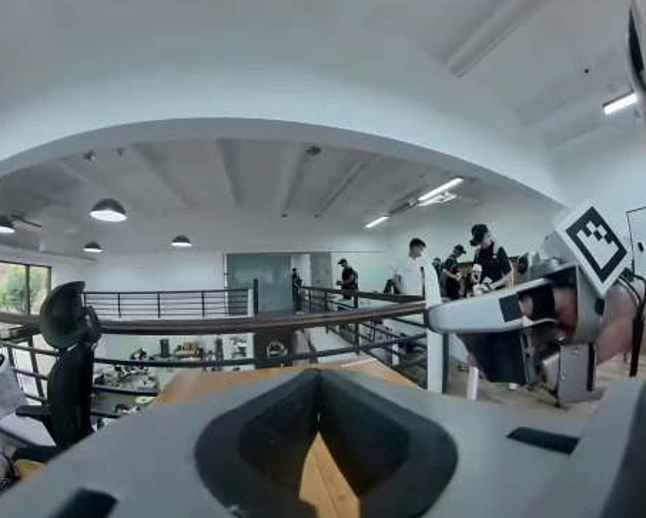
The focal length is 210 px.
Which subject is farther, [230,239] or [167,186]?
[230,239]

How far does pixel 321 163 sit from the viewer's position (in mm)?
4459

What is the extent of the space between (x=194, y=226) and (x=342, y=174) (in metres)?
4.74

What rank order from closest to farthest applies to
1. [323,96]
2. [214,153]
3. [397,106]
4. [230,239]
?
[323,96] → [397,106] → [214,153] → [230,239]

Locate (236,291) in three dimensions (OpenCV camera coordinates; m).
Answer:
(-2.853, 1.073, 6.707)

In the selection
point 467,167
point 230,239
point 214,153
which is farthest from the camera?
point 230,239

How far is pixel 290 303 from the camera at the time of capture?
7299 mm

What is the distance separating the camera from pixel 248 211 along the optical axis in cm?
661.0

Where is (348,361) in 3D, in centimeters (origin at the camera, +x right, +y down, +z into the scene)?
(13.9, 54.7, 107.4)

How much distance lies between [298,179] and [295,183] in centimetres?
21.8

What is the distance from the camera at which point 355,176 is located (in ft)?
16.20

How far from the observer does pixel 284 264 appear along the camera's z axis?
727.8cm

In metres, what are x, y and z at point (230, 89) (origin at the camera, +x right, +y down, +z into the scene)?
(-0.600, -1.124, 1.142)

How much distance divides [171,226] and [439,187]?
24.383ft

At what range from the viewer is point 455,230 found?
534.5 centimetres

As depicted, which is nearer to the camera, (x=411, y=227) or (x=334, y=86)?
(x=334, y=86)

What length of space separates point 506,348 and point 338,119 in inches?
61.12

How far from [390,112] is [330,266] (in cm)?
525.0

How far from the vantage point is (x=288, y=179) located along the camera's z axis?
4.96 meters

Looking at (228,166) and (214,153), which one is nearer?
(214,153)

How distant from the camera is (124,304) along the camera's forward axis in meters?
5.38

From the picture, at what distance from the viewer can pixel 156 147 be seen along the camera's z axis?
3.14 meters

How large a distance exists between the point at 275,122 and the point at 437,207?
239.22 inches
